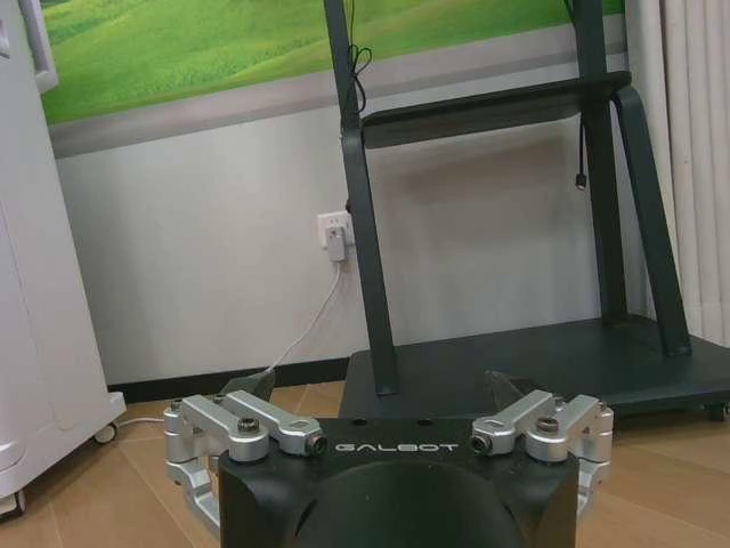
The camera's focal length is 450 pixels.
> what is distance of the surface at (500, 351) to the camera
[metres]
0.949 metres
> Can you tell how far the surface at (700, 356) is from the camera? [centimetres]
76.4 centimetres
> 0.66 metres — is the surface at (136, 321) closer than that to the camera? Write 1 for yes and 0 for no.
0
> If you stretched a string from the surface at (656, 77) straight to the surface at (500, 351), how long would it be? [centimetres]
63.6 centimetres
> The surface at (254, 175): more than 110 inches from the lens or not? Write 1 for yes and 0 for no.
0
